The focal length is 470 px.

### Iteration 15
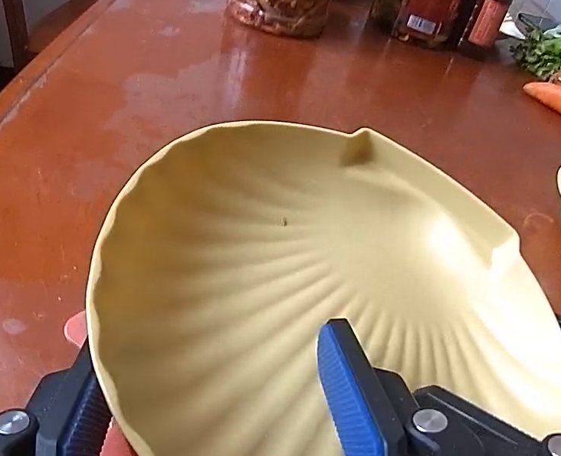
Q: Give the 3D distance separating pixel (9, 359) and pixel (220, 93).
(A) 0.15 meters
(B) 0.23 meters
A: B

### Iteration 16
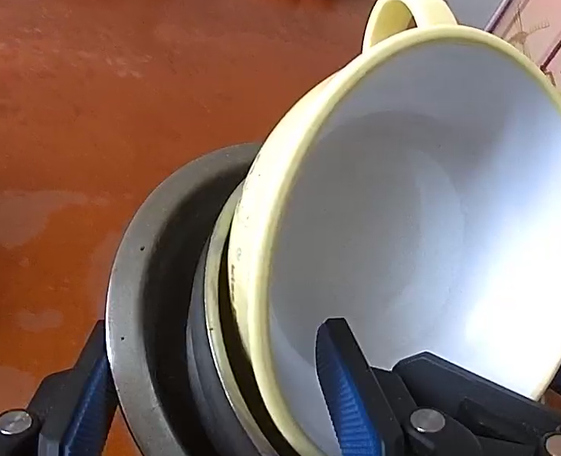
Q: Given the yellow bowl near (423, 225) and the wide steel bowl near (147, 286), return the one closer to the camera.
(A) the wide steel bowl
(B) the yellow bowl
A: A
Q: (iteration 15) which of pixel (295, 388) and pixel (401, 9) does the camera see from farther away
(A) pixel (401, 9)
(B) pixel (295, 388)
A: A

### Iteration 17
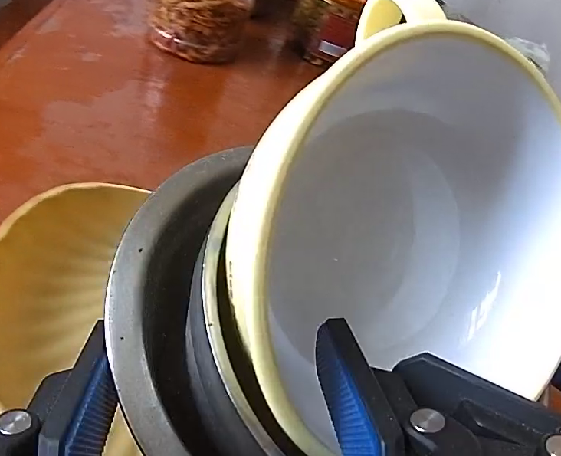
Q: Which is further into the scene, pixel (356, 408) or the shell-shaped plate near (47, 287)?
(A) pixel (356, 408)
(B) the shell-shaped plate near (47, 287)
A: B
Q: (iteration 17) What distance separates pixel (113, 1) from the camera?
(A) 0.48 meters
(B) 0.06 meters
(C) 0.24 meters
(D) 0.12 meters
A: A

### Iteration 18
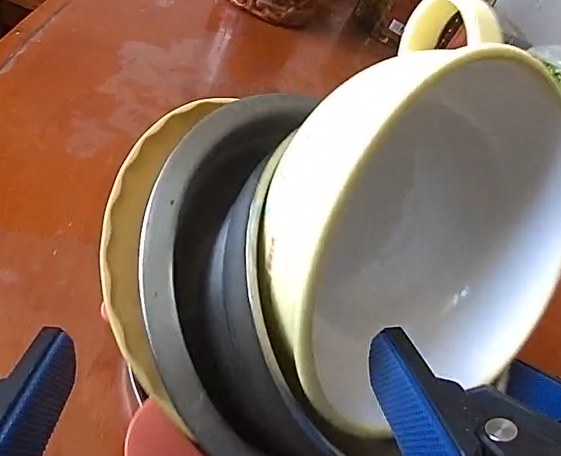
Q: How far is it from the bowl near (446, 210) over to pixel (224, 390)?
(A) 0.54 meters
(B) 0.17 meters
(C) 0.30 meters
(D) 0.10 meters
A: D
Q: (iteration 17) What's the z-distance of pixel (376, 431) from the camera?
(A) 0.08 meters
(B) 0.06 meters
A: A
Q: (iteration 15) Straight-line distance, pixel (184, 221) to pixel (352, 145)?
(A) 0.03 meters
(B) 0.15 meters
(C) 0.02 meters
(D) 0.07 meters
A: D
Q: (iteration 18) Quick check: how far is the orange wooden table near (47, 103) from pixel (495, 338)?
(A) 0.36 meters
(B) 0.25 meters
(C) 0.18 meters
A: B
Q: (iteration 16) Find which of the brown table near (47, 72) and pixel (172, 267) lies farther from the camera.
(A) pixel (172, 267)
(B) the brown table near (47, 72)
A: B
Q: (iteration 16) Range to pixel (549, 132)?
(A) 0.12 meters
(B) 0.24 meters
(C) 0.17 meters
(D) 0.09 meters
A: A
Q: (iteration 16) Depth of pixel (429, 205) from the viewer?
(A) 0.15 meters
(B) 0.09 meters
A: A
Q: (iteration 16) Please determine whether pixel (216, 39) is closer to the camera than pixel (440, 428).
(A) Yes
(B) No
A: B
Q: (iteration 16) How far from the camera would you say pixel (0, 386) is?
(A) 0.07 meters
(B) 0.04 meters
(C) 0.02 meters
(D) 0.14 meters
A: D
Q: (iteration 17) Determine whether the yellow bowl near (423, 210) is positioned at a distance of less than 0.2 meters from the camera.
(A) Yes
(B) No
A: A
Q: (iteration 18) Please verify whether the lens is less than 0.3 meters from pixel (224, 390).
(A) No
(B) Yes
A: B
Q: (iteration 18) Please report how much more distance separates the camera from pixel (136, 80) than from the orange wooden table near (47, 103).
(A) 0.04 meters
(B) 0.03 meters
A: A
